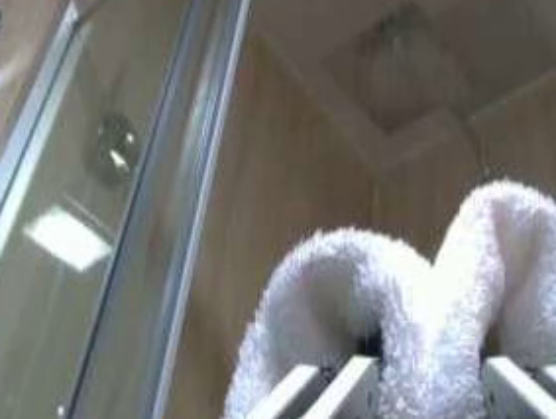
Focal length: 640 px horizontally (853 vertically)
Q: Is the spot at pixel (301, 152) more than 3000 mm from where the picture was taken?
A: no
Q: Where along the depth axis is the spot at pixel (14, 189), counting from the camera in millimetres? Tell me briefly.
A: It's roughly 975 mm from the lens.
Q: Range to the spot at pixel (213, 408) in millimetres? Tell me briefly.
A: It's 1172 mm away.
